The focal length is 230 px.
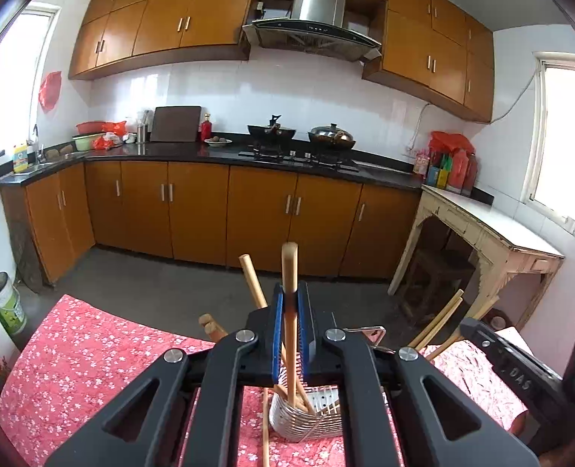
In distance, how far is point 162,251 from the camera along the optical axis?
4.665 ft

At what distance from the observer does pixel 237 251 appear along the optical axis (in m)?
1.43

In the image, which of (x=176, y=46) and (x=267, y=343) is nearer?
(x=267, y=343)

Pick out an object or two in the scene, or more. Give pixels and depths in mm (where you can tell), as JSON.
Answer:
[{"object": "wire holder", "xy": [311, 417]}, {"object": "near-upright chopstick", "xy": [289, 288], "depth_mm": 108}]

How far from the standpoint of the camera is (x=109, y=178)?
3.844 feet

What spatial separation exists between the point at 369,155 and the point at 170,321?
1.79m

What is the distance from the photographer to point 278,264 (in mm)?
1485

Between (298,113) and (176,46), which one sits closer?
(176,46)

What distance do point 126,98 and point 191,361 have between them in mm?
2287

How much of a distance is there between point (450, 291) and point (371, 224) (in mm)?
683

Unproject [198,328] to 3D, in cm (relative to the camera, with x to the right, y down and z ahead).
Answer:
(-45.1, 47.9, 104.7)

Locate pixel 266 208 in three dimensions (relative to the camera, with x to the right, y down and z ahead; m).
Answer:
(-0.120, -0.139, 1.307)

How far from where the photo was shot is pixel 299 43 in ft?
3.90

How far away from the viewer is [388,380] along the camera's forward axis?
0.197 ft

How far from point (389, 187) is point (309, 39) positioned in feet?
3.53

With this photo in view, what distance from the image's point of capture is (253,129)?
130.3cm

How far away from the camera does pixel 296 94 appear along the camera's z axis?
151.1cm

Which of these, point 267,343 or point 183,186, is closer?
point 267,343
